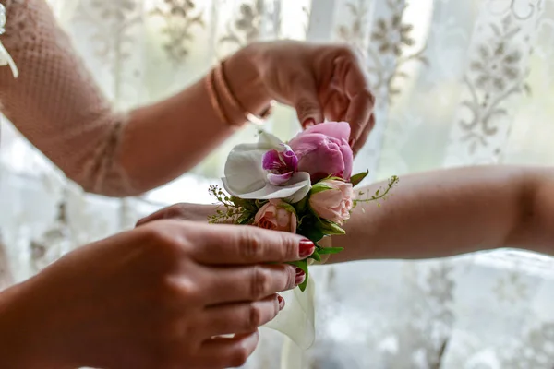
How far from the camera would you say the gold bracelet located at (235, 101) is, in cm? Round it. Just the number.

70

